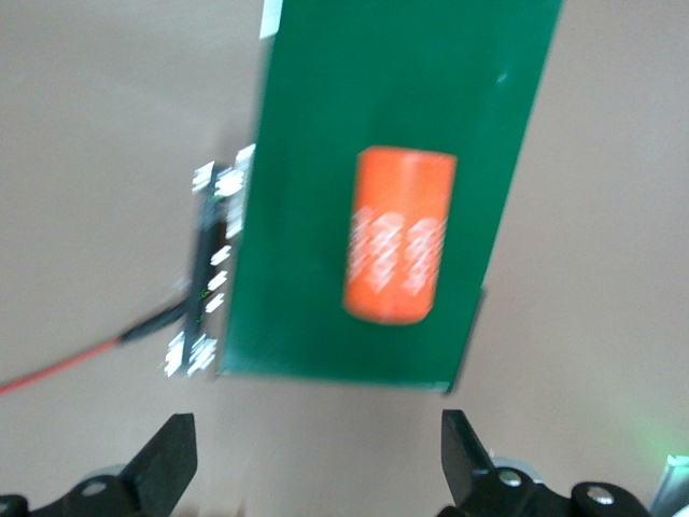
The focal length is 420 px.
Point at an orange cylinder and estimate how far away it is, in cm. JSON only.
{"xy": [396, 250], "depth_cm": 20.8}
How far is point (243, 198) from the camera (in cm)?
22.0
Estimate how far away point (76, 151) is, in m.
0.261
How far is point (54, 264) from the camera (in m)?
0.277
